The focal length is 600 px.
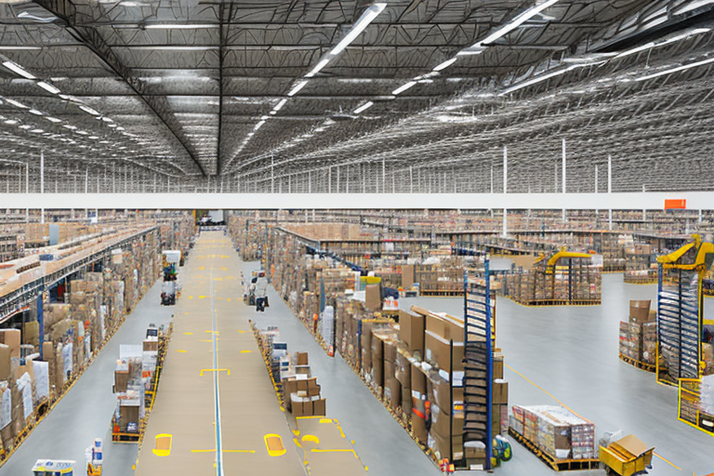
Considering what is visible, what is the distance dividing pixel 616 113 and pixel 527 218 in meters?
17.3

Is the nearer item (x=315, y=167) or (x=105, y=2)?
(x=105, y=2)

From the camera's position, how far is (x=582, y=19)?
1107cm

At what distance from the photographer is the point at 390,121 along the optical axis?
2077 cm

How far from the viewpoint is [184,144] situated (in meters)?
27.3

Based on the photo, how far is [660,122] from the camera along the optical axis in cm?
2045

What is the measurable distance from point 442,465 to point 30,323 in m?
5.93

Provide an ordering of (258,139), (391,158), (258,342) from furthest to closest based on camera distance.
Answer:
(391,158) → (258,139) → (258,342)

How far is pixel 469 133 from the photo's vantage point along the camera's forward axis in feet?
75.7

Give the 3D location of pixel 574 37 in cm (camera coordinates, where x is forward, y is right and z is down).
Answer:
(1191, 432, -399)

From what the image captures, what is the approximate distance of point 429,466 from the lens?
21.6 feet

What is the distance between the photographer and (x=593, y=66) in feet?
43.7

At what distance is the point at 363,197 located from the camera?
71.8 ft

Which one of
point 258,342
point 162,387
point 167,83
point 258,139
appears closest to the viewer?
point 162,387

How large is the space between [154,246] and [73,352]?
1346 centimetres

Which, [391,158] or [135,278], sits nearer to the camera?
[135,278]

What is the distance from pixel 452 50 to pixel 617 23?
3.09 meters

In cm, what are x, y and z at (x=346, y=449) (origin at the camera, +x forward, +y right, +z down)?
(584, -10, 206)

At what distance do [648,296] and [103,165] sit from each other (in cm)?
3422

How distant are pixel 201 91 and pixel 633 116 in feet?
42.6

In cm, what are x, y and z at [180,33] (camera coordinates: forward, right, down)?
(1201, -353, -411)

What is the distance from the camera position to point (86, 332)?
34.8ft

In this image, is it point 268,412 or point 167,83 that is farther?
point 167,83
